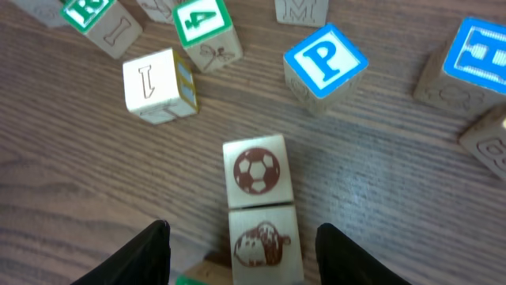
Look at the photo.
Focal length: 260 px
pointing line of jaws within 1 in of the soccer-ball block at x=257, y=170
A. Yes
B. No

A

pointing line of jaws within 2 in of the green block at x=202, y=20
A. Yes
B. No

B

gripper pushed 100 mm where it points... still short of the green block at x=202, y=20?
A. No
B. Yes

A

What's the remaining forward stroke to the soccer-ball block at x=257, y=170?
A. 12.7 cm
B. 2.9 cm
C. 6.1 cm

B

